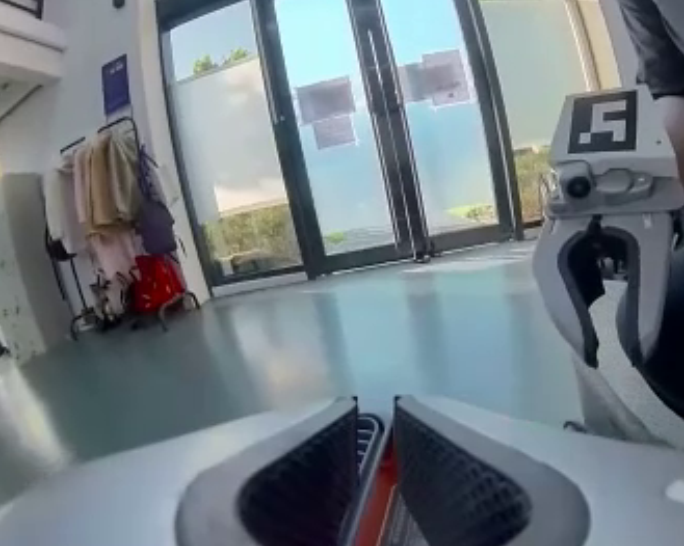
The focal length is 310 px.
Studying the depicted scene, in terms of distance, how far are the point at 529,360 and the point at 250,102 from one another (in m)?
2.449

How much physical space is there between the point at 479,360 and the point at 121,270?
7.552 ft

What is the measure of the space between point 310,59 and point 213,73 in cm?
82.2

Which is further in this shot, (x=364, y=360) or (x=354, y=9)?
(x=354, y=9)

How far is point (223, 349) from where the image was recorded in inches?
59.86

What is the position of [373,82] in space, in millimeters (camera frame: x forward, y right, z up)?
(2025, 204, 1384)

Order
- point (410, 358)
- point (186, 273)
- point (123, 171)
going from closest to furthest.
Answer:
point (410, 358), point (123, 171), point (186, 273)

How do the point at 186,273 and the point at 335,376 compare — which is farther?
the point at 186,273

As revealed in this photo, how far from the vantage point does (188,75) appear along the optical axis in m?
2.207

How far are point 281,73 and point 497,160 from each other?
175.9 centimetres

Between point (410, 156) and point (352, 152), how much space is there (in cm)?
42.8

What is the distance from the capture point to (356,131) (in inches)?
84.46

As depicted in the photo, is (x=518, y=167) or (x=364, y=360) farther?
(x=518, y=167)

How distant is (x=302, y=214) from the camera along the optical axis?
2337 millimetres

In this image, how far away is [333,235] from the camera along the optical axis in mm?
2390

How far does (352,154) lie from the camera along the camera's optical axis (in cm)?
219.7

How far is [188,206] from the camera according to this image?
2.458 metres

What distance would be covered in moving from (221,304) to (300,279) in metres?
0.627

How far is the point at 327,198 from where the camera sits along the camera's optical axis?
2.317m

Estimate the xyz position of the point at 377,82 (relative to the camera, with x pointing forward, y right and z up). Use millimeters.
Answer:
(2020, 234, 1383)

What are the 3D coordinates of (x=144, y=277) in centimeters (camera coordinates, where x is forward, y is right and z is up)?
(201.6, -136.0, -4.6)

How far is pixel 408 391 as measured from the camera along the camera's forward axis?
0.903m

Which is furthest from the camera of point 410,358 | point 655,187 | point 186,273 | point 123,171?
point 186,273
